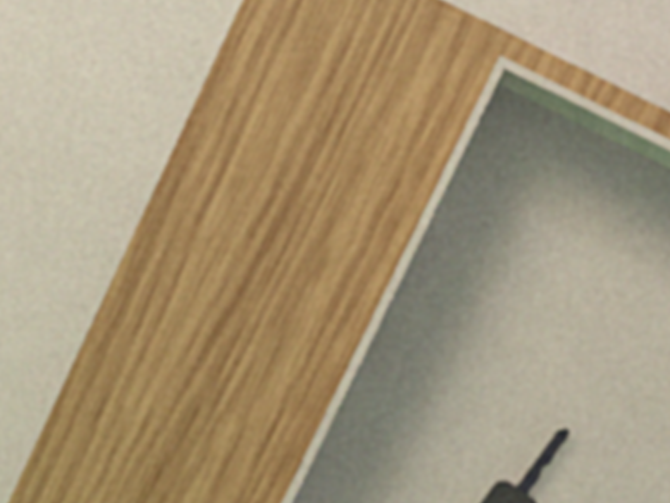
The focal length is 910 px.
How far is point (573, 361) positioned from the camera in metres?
0.371

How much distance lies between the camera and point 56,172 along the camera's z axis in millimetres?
398

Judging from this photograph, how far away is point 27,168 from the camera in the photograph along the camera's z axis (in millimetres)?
399

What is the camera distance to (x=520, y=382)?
0.373 meters

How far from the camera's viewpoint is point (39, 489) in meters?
0.397

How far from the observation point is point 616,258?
1.210 feet

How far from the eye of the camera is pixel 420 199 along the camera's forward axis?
0.380m

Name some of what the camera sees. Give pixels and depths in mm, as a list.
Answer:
- tray (618, 342): 369 mm
- key (516, 499): 370 mm
